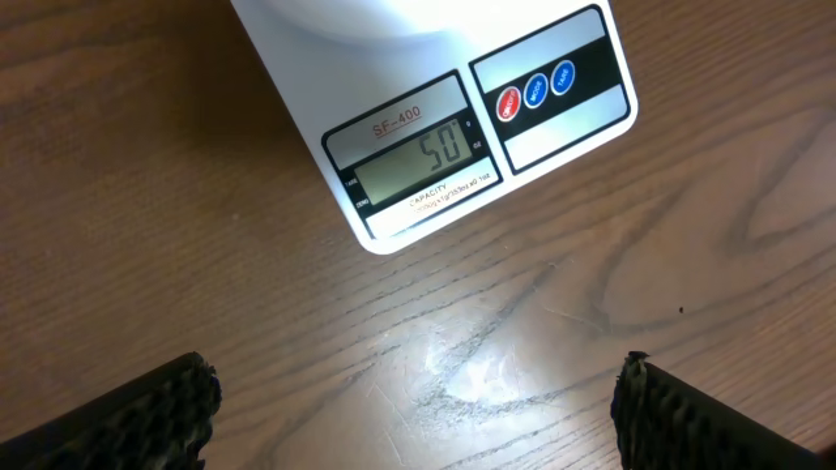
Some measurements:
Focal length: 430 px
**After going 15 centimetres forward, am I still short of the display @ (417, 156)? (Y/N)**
N.

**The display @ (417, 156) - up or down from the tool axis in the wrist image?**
Up.

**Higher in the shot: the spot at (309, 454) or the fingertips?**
The fingertips.

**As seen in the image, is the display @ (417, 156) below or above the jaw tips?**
Above.

